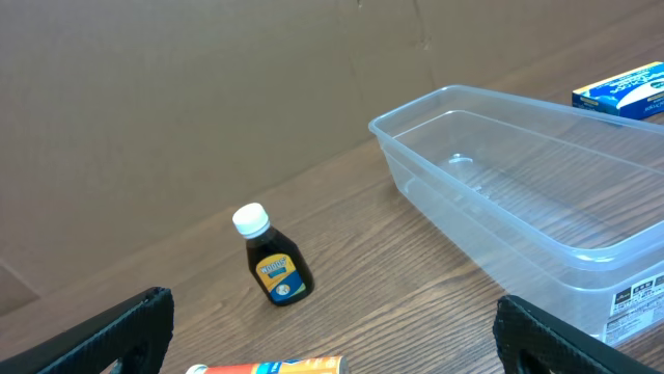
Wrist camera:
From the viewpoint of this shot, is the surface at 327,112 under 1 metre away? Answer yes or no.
yes
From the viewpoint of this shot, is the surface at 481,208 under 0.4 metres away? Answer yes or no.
yes
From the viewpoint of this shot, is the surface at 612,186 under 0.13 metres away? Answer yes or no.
no
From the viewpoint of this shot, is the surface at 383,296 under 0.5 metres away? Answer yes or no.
yes
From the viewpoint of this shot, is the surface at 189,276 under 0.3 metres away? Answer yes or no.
no
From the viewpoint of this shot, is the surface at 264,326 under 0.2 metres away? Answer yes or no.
no
